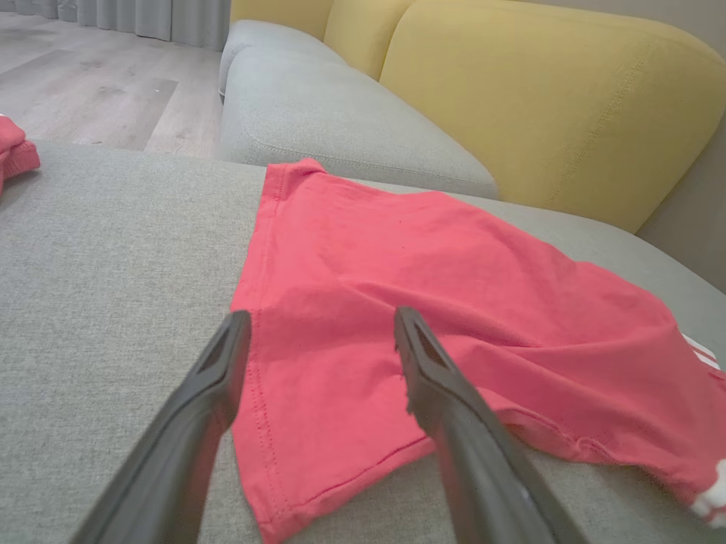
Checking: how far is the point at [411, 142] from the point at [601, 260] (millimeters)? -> 439
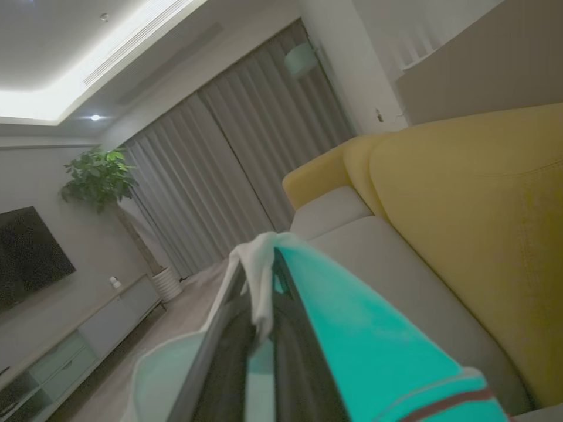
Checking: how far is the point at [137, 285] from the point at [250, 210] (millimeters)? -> 1694
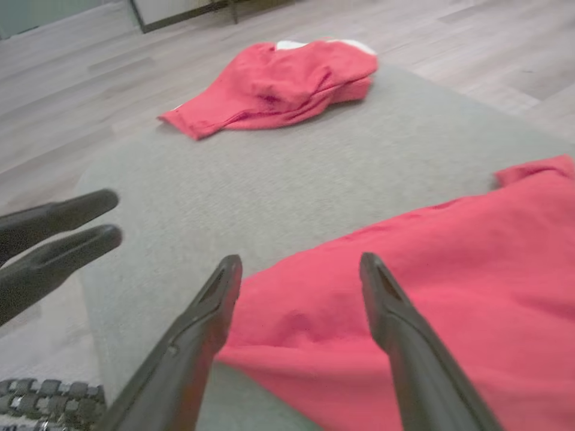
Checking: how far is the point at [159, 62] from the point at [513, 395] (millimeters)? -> 2107
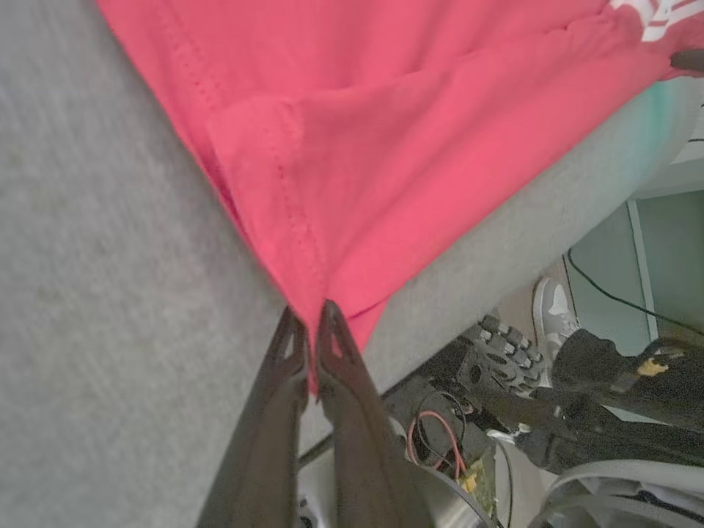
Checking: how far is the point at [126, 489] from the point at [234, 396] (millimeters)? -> 41
